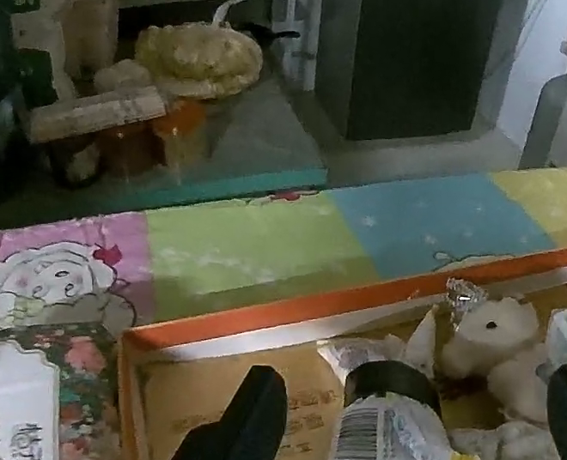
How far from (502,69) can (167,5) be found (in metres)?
1.377

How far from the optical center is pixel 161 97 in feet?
2.904

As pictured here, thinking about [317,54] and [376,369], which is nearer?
[376,369]

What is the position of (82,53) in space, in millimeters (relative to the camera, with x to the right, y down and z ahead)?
(-526, -428, 1208)

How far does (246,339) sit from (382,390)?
79mm

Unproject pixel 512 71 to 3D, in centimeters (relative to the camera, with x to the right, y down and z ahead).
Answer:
(94.0, -68.4, 201.0)

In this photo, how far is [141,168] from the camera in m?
0.922

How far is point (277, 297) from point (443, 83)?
1.910 metres

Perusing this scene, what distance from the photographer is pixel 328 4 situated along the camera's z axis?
195.2cm

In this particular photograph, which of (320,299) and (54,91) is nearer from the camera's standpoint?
(320,299)

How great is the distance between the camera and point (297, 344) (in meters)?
0.259

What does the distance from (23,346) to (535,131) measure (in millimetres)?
1549

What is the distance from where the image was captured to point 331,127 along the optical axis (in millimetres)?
2134

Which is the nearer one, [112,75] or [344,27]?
[112,75]

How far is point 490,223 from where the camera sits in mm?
348

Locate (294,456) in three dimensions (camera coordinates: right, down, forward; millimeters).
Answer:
(1, 97, 213)

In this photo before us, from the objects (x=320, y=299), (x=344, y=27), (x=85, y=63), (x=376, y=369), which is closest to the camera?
(x=376, y=369)

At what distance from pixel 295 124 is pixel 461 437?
0.914m

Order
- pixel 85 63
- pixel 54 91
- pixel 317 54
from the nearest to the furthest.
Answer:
pixel 54 91 → pixel 85 63 → pixel 317 54

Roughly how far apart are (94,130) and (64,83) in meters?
0.379

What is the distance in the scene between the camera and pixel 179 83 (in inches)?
43.64

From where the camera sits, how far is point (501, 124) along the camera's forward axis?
2179 millimetres

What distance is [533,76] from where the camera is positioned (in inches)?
74.29
